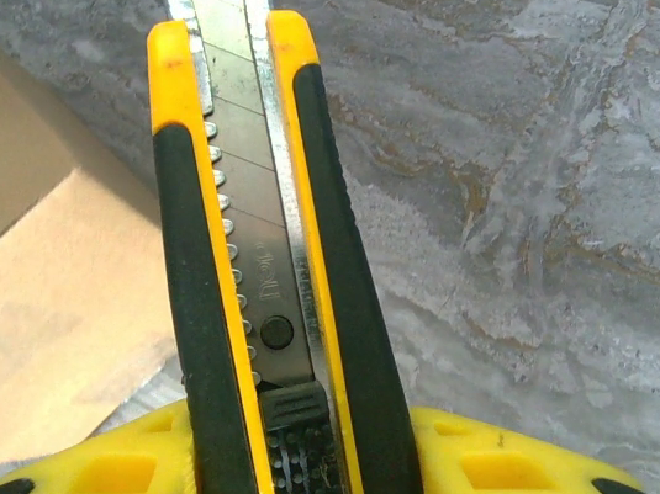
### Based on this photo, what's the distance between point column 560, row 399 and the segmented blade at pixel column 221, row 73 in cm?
23.2 centimetres

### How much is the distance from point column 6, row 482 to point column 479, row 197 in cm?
25.5 centimetres

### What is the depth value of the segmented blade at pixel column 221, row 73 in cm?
8.4 centimetres

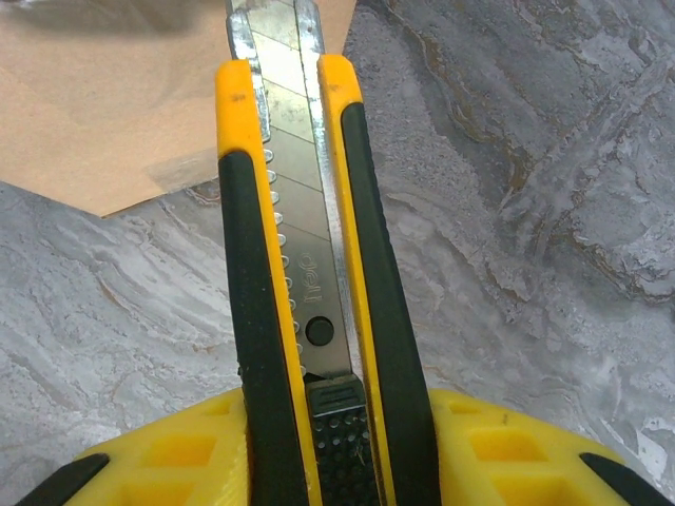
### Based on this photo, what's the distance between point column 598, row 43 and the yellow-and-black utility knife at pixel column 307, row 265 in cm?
34.0 centimetres

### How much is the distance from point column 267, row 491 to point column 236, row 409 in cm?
1.5 centimetres

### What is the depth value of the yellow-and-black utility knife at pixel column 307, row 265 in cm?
8.3 centimetres

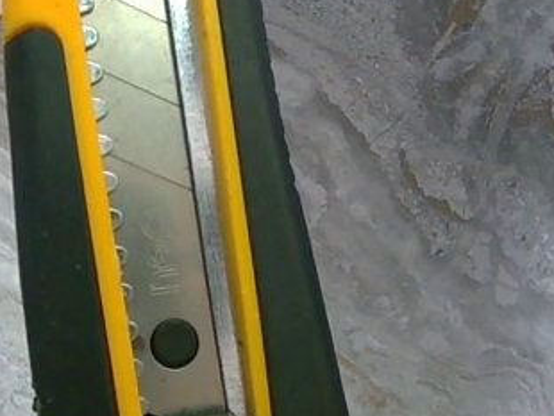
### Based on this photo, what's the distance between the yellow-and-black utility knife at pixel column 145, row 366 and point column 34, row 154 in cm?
2.7 centimetres

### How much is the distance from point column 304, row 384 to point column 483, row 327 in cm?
23.4 centimetres

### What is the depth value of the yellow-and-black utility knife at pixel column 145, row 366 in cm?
8.0 centimetres

